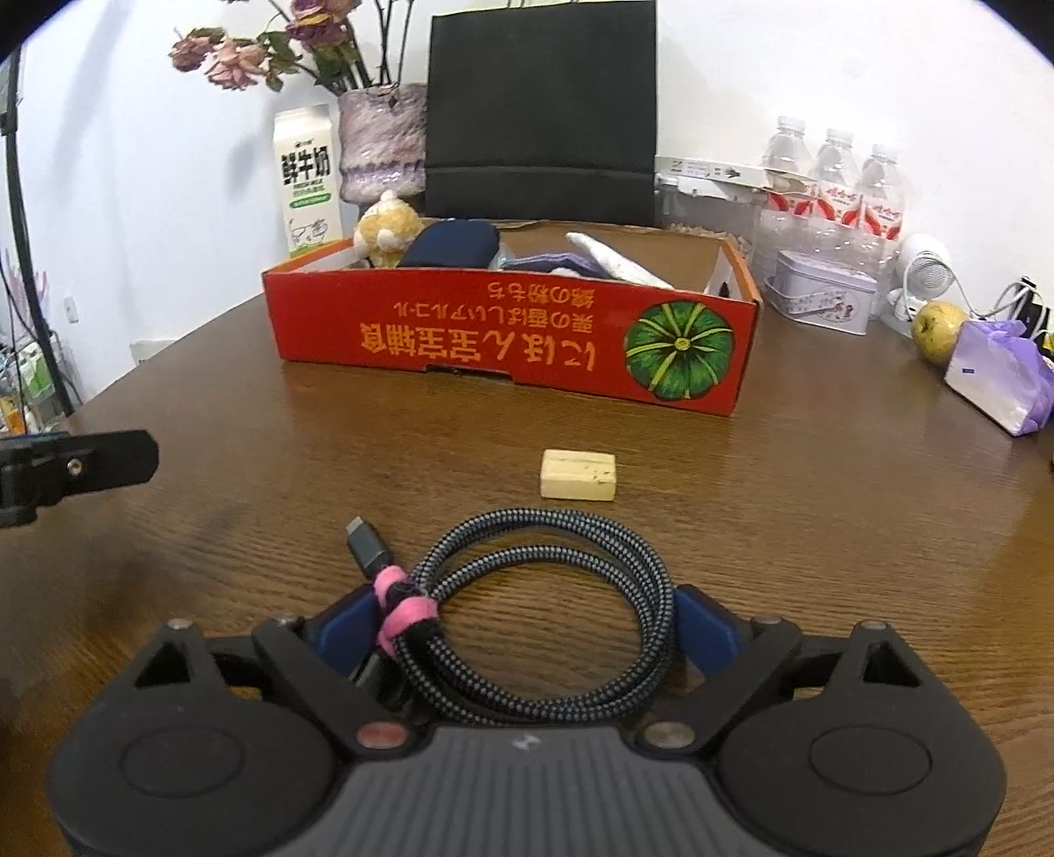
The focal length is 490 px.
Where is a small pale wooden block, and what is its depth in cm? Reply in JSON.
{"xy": [578, 475], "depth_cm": 20.1}
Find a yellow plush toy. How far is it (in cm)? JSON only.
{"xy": [386, 228], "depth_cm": 35.1}
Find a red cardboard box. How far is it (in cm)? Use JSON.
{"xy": [514, 343], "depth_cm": 27.3}
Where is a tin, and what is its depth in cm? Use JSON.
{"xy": [824, 294], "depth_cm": 39.6}
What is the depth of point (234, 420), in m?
0.268
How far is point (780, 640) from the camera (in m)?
0.078
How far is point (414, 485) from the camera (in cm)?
21.6
